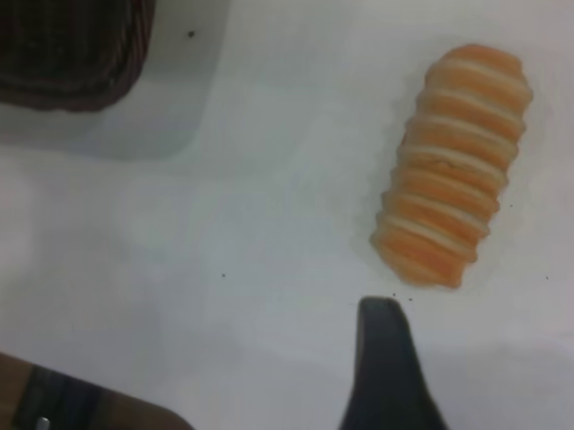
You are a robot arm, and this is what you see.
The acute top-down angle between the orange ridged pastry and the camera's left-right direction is 71 degrees.
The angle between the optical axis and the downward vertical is 15 degrees.
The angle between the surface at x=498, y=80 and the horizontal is 17 degrees.
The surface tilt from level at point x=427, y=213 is 18 degrees.
